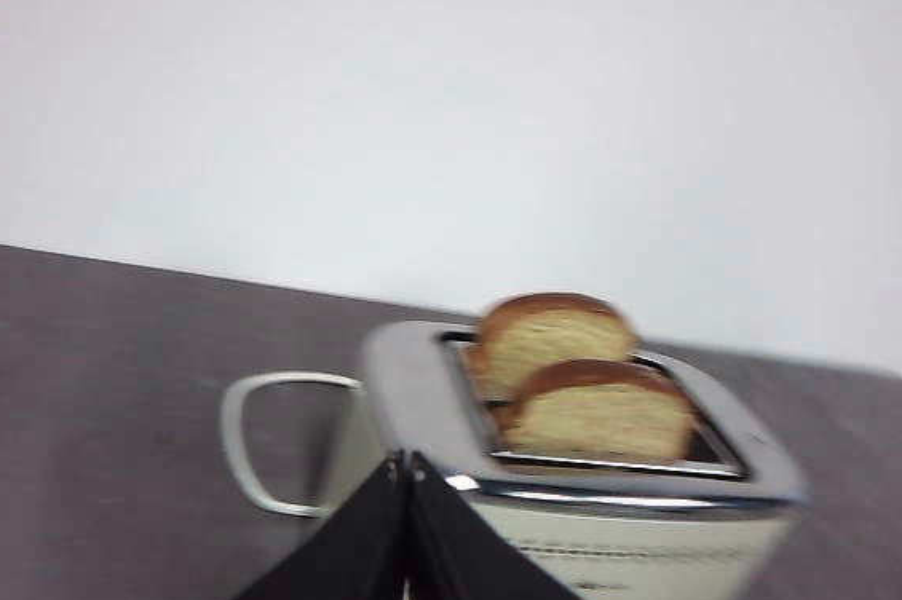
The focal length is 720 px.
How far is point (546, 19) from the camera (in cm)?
71.5
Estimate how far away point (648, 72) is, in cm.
75.7
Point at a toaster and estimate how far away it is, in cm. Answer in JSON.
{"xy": [639, 536], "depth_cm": 36.7}
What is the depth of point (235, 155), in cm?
74.1
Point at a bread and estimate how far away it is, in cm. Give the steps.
Pixel: (532, 332)
Endpoints: (468, 364), (617, 311)
Size in the image = sqrt((617 - 468)**2 + (364 - 311)**2) = 158 px
True size ~ 9.5 cm
Distance from the camera = focal length * true size / size in the image = 720 * 9.5 / 158 = 43.3 cm
